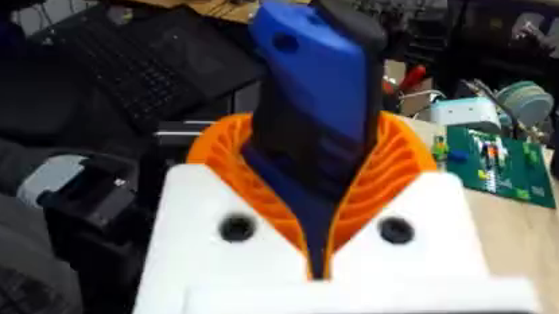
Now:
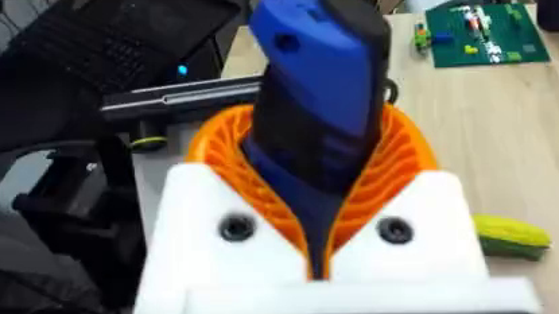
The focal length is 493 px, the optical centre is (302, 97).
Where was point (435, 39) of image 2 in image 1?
[451, 155]
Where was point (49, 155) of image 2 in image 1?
[81, 161]
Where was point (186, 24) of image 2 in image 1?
[220, 70]
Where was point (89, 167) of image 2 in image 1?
[117, 182]
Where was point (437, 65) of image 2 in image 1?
hidden
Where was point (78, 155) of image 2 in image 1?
[112, 170]
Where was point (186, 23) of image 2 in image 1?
[220, 68]
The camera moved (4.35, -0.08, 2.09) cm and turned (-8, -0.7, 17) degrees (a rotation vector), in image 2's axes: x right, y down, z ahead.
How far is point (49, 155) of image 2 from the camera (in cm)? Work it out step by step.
Match in image 1: (81, 161)
Lens distortion: small
With the camera's turn undone = (81, 161) rotated by (8, 0.7, -17) degrees = (109, 152)
Parallax in x = 109 - 49 = 60 px
Pixels from centre = 109 - 302 = -193 px
Depth = (focal length × move right - pixels from centre × move ahead) / parallax = (493 × 4.35 - (-193) × 2.09) / 60 = (2144.55 - (-403.37)) / 60 = 2547.92 / 60 = 42.5 cm
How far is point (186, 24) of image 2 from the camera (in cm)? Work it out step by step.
Match in image 1: (220, 70)
Lens distortion: small
With the camera's turn undone = (220, 70) rotated by (8, 0.7, -17) degrees = (210, 26)
Parallax in x = 210 - 186 = 24 px
Pixels from centre = 210 - 302 = -92 px
Depth = (focal length × move right - pixels from centre × move ahead) / parallax = (493 × 4.35 - (-92) × 2.09) / 24 = (2144.55 - (-192.28)) / 24 = 2336.83 / 24 = 97.4 cm
